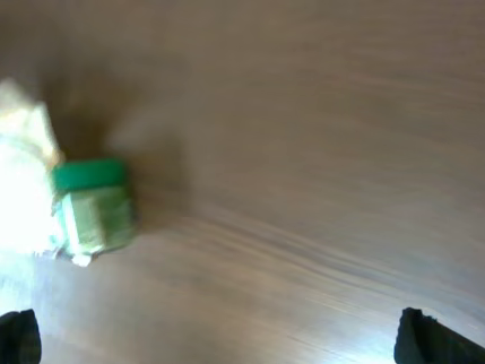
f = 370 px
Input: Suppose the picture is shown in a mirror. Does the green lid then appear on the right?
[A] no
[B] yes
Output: [B]
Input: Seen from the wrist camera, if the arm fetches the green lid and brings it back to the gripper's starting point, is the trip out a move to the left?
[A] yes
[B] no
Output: [A]
